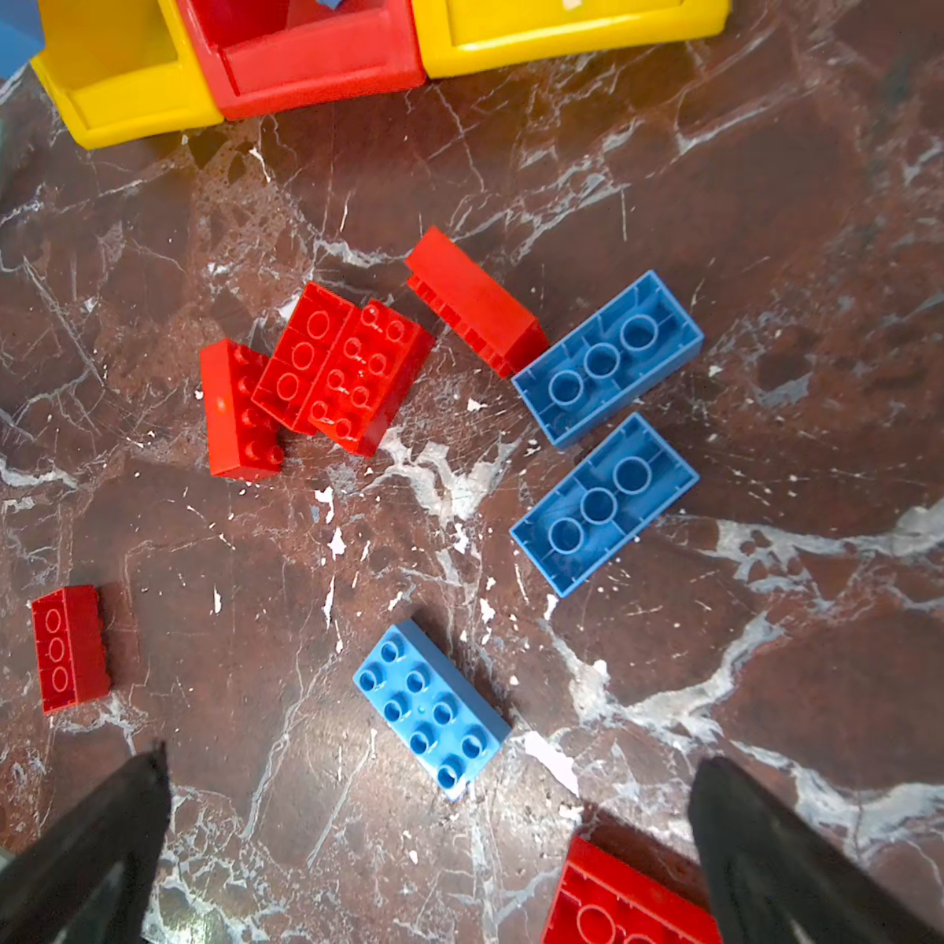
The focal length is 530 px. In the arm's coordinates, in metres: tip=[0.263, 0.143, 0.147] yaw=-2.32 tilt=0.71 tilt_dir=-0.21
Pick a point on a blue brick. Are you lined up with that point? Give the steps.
Blue brick: pixel (622, 352)
Where the gripper would land if lowered straight down: (561, 648)
Offset right in the picture: about 0.029 m
Offset up in the picture: about 0.111 m
Picture right, in the arm's axes = (cos(yaw), sin(yaw)) = (cos(-2.32), sin(-2.32)) = (-0.681, -0.732)
Picture up, in the arm's axes = (-sin(yaw), cos(yaw)) = (0.732, -0.681)
Move = offset right * picture right + offset up * picture up = 0.029 * (-0.681, -0.732) + 0.111 * (0.732, -0.681) = (0.062, -0.097) m
Target = tip + move = (0.263, 0.143) + (0.062, -0.097) = (0.325, 0.046) m
Length of the move = sqrt(0.062^2 + (-0.097)^2) = 0.115 m
Lined up (within 0.02 m)? 0.115 >= 0.02, so no
